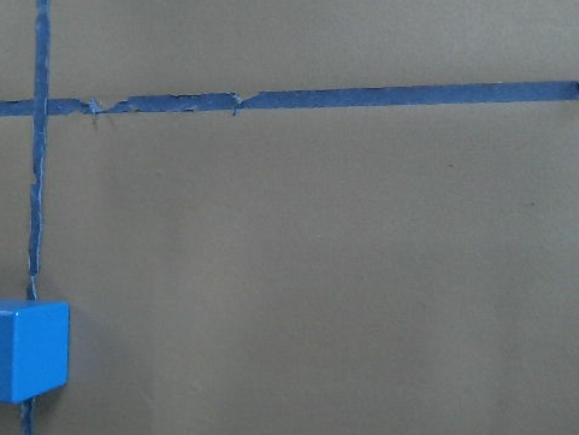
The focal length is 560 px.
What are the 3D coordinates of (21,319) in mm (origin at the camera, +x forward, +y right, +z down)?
(288, -142, 54)

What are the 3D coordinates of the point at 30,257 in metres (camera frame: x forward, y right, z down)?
(0.339, -0.160, 0.025)

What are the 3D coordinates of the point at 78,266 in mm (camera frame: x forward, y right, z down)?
(333, -128, 30)

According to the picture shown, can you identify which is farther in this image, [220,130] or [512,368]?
[220,130]

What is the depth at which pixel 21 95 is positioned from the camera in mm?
347

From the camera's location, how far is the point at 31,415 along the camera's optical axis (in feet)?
1.090

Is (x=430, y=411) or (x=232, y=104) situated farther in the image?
(x=232, y=104)

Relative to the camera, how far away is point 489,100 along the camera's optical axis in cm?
29.8

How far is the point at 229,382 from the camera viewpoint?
0.313 meters

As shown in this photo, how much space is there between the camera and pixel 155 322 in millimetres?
323

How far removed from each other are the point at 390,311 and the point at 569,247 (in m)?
0.096

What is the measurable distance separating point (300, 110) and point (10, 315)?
0.190m

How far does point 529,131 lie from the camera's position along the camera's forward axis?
11.57 inches

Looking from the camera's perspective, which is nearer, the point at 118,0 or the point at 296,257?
the point at 296,257

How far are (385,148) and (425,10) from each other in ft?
0.253

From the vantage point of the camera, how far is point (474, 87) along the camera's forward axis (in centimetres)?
30.0

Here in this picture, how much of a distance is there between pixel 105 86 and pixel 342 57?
0.143 meters

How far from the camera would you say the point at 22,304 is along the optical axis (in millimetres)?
311

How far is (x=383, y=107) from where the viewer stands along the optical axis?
0.307 meters

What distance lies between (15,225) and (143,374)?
12.3cm

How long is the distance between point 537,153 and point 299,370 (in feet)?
0.559
